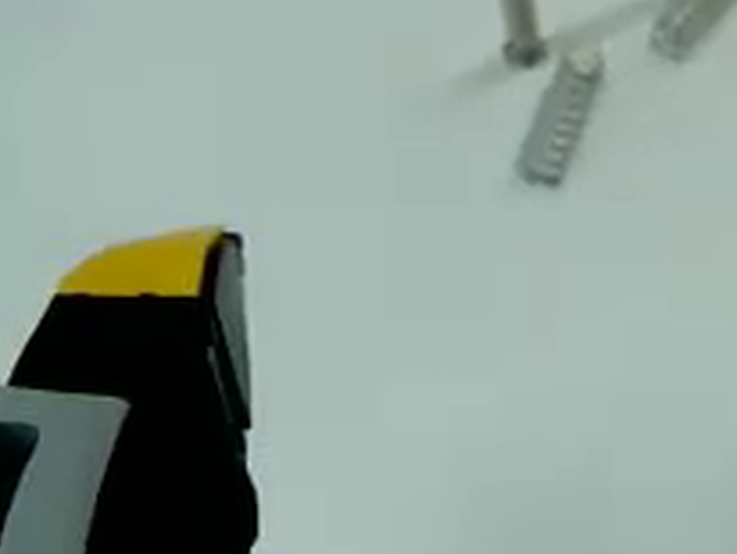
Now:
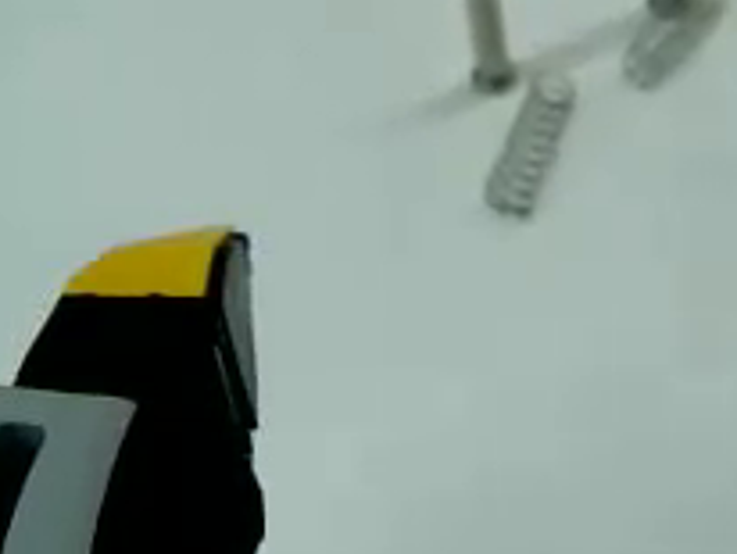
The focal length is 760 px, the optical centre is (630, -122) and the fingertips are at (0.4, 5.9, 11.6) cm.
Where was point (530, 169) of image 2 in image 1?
[560, 140]
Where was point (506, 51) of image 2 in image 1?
[537, 26]
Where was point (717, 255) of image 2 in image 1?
out of view
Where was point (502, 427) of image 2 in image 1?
[528, 395]
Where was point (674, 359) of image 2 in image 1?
[686, 337]
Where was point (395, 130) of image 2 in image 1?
[423, 107]
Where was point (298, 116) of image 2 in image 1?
[329, 95]
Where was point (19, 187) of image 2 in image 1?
[42, 175]
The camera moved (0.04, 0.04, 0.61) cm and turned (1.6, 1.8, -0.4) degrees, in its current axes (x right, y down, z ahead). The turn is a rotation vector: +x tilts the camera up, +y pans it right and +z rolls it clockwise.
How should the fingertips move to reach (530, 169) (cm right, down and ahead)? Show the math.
Same point in image 1: (560, 140)
Lens distortion: too large to triangulate
Depth by eye ≈ 23.2 cm
Right of the camera ≈ -3.3 cm
Down from the camera ≈ 9.4 cm
From the fingertips = (right, down, depth) - fingertips = (-3.3, 9.4, 23.2) - (0.4, 5.9, 11.6) = (-3.7, 3.5, 11.6) cm
Between the fingers? no
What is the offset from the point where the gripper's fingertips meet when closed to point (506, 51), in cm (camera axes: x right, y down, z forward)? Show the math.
Same point in image 1: (537, 26)
Lens distortion: small
Without the rotation = (537, 26) rotated by (-1.6, -1.8, 0.4) degrees = (511, 48)
Disparity in x = 511 - 506 = 5 px, too small to triangulate
Depth by eye ≈ 26.3 cm
Right of the camera ≈ -4.4 cm
Down from the camera ≈ 6.2 cm
From the fingertips = (right, down, depth) - fingertips = (-4.4, 6.2, 26.3) - (0.4, 5.9, 11.6) = (-4.8, 0.3, 14.7) cm
Between the fingers? no
